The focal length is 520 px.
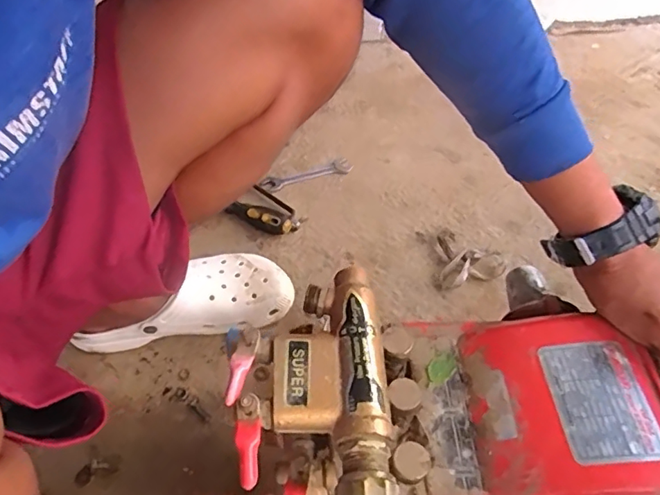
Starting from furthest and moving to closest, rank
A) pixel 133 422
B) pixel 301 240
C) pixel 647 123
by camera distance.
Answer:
pixel 647 123, pixel 301 240, pixel 133 422

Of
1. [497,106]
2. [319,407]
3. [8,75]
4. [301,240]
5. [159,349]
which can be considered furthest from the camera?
[301,240]

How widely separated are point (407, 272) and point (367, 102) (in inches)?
15.73

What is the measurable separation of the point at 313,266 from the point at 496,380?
38.9 centimetres

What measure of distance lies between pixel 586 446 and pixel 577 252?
13.2cm

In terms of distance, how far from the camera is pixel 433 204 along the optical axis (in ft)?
2.700

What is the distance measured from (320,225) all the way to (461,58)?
0.430m

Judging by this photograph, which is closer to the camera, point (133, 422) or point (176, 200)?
point (176, 200)

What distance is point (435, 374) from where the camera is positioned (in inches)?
14.98

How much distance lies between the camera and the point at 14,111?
0.229m

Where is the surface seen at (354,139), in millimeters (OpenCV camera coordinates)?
(43, -191, 926)

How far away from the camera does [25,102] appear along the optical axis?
0.762 ft

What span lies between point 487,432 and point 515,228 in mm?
494

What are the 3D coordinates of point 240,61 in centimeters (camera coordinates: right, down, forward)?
(-5.7, -11.9, 33.0)

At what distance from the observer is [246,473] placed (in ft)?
0.867

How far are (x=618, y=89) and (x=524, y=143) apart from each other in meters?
0.850

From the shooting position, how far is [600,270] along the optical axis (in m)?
0.382

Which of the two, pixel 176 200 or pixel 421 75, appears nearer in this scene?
pixel 176 200

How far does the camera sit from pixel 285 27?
31.9 cm

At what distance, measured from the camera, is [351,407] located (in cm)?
28.9

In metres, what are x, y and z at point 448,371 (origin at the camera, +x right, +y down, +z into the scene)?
(0.086, 0.090, 0.382)

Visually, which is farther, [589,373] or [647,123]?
[647,123]

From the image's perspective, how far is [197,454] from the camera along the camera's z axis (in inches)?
22.39
